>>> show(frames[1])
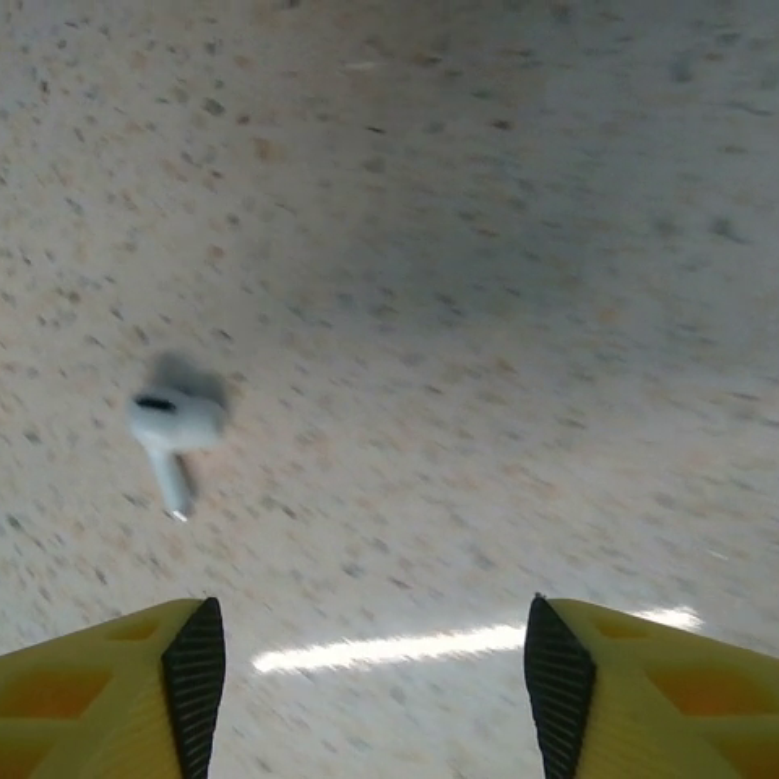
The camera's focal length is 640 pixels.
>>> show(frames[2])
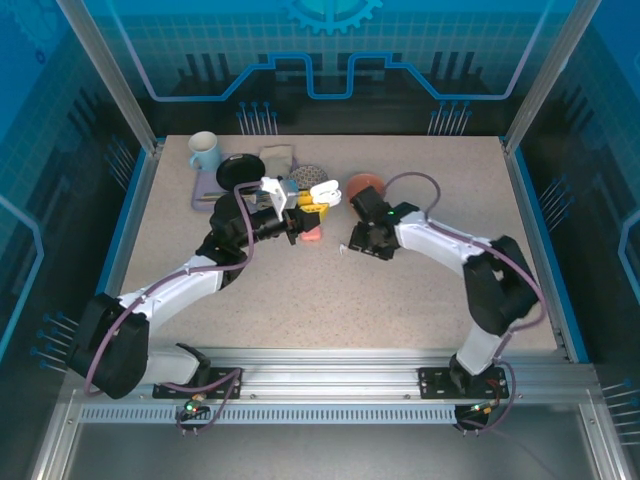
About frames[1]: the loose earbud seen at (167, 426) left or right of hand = Left
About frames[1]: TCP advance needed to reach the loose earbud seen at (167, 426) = 6 centimetres
